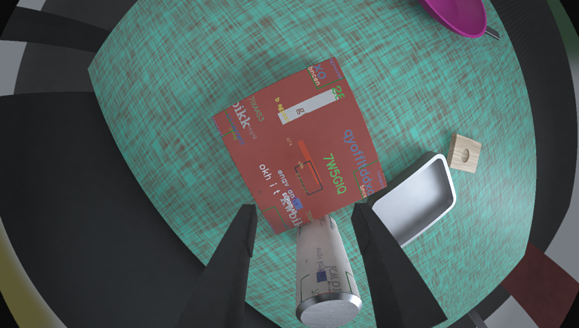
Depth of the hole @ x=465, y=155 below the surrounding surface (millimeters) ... 4
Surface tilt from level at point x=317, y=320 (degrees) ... 0
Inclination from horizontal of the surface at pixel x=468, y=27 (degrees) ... 47
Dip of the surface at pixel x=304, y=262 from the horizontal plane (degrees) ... 90
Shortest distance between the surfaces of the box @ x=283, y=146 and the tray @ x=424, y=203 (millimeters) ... 17
